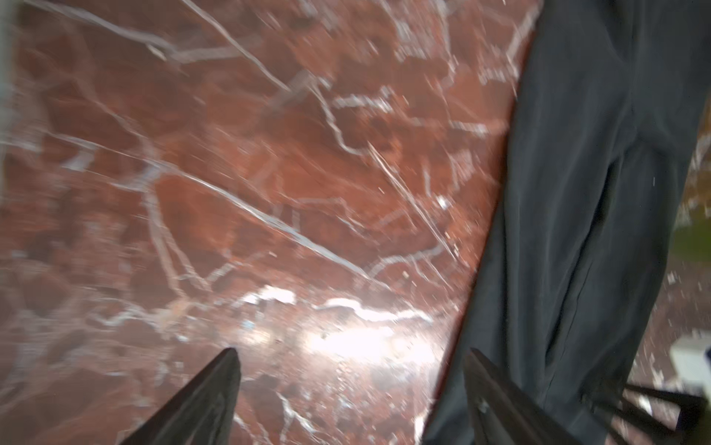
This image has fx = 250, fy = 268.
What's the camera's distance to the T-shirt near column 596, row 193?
Around 29 centimetres.

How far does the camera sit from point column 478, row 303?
Roughly 27 centimetres from the viewpoint.

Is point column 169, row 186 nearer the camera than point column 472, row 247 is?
Yep

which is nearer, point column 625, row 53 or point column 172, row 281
Point column 172, row 281 is nearer.

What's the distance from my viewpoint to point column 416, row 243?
That's 25 centimetres.

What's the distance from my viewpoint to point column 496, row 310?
Around 27 centimetres.

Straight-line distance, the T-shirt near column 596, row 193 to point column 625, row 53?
Close to 15 centimetres.

